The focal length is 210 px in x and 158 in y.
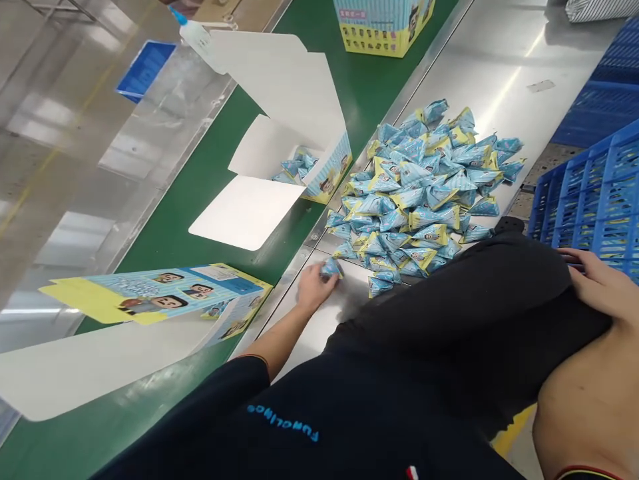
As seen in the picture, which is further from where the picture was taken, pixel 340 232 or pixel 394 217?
pixel 340 232

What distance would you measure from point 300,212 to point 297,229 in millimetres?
68

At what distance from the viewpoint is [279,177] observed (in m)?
0.637

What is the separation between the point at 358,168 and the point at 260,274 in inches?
20.99

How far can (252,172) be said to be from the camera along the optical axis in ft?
1.815

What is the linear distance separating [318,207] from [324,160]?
187 mm

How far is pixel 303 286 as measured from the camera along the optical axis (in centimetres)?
48.6

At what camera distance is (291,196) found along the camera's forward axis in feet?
1.568

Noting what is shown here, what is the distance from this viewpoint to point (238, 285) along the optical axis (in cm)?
56.1

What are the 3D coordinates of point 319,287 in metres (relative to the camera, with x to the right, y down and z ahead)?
(0.001, 0.145, 0.483)

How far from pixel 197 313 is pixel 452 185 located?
80.4 cm

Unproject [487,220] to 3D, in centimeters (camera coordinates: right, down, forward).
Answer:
(41.9, -6.4, 47.3)

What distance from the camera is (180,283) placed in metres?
0.487

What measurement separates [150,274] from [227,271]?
17.8cm

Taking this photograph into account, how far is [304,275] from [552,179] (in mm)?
843

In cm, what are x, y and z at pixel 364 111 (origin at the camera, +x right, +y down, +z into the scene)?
(18.9, -70.5, 85.2)

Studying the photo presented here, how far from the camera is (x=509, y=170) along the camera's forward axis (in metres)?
0.446

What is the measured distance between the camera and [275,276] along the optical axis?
2.176ft

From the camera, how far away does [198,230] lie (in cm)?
49.5
